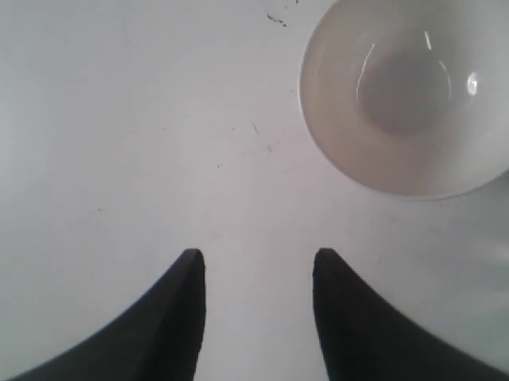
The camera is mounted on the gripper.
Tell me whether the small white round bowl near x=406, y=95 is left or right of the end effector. right
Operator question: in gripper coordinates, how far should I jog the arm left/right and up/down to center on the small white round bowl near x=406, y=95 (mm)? right 89 mm, then up 33 mm
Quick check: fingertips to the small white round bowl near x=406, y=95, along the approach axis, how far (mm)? around 133 mm
